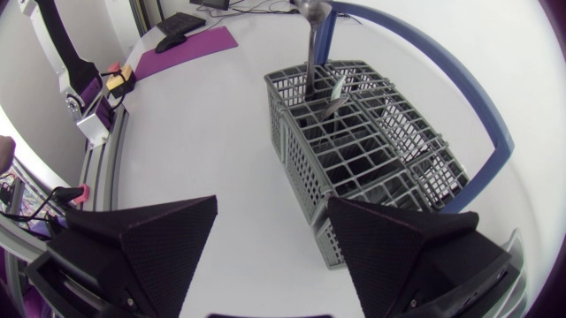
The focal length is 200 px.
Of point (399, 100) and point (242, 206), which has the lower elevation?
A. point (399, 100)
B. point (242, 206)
B. point (242, 206)
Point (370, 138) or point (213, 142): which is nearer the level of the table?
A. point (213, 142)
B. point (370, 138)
A. point (213, 142)
